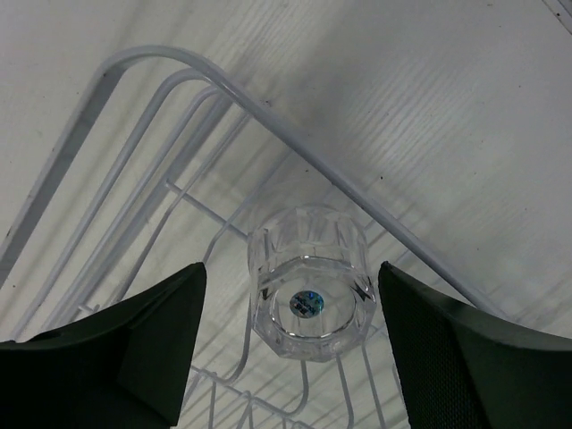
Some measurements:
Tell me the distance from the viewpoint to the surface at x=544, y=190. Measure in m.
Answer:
0.208 m.
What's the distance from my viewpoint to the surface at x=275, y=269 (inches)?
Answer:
It's about 5.2 in away.
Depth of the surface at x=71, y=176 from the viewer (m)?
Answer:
The camera is 0.217 m from the surface at x=71, y=176.
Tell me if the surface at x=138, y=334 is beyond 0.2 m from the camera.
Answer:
no
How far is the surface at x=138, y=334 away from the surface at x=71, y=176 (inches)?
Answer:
About 6.8 in, straight-line.
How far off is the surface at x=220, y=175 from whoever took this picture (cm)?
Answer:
Its depth is about 21.3 cm.
